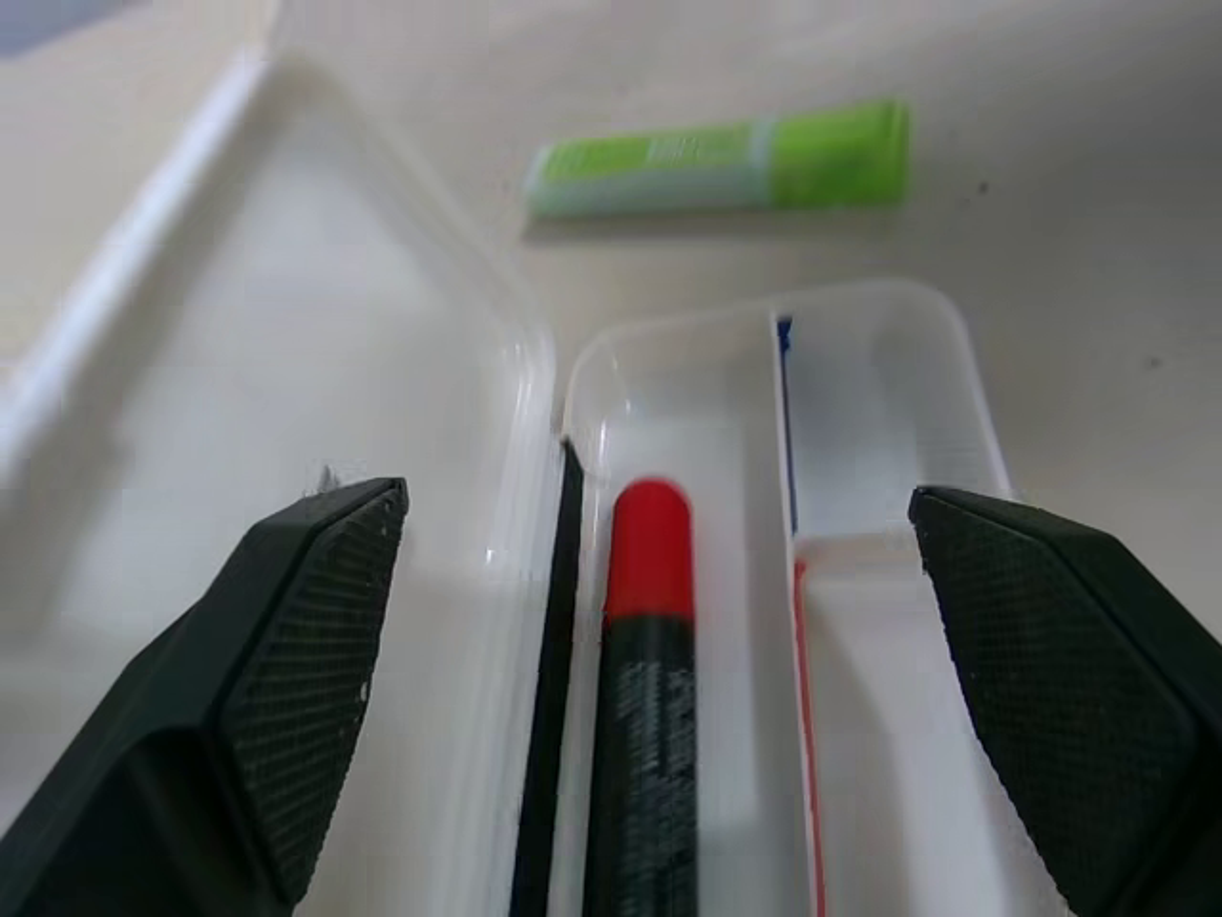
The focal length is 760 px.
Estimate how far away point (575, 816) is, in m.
0.14
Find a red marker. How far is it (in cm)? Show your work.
Position in the image: (642, 788)
Edge pixels: (598, 698), (694, 698)
Size in the image = 694 - 598 = 96 px
Physical size ≈ 1.8 cm
Depth = focal length * physical size / size in the image = 760 * 1.8 / 96 = 14.2 cm
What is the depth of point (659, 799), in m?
0.13
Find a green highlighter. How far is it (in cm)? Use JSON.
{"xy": [837, 157], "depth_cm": 21.0}
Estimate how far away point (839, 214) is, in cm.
20.8
